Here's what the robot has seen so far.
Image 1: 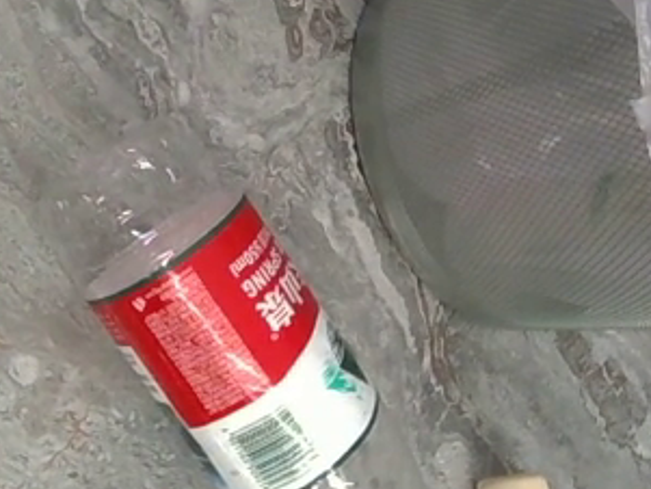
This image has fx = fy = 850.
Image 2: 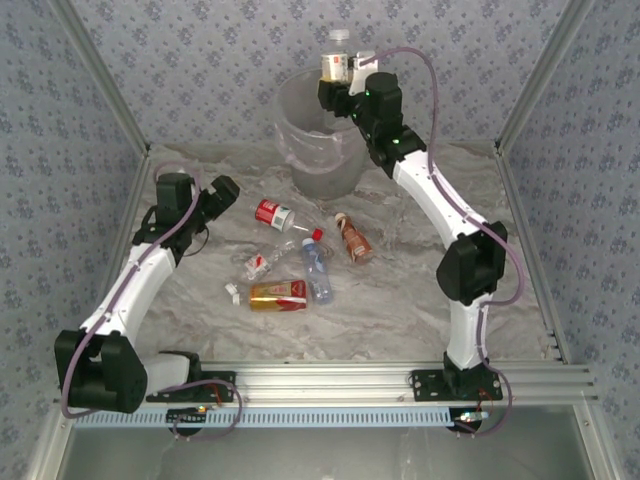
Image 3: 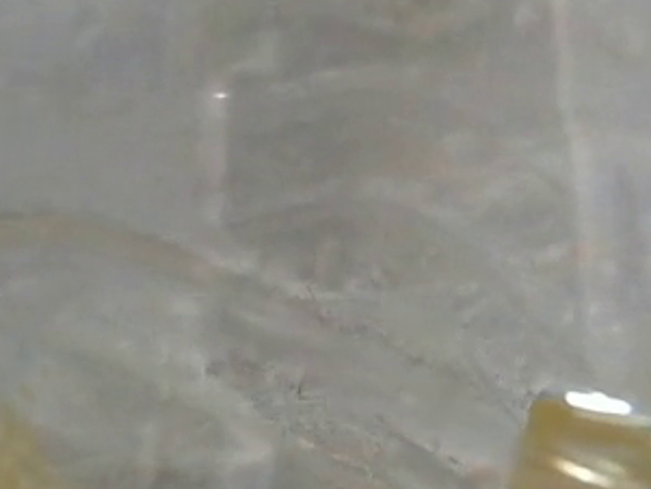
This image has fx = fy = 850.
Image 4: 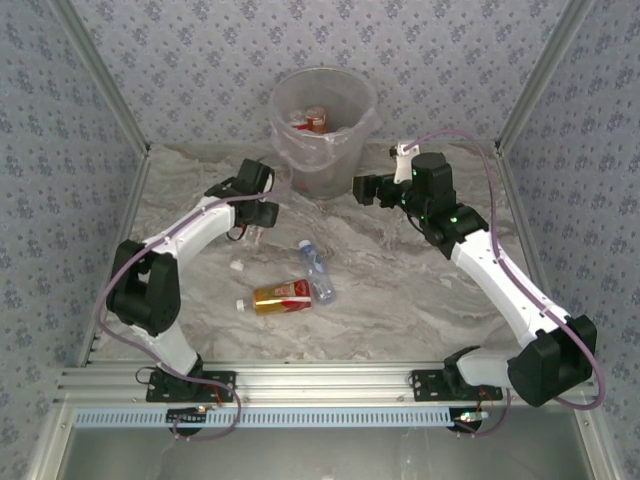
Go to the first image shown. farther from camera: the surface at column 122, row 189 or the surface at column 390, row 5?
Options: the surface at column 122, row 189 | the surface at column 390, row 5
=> the surface at column 390, row 5
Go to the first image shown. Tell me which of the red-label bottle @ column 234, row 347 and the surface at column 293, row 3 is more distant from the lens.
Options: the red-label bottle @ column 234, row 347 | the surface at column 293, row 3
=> the surface at column 293, row 3
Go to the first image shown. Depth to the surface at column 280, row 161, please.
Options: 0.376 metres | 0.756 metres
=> 0.376 metres
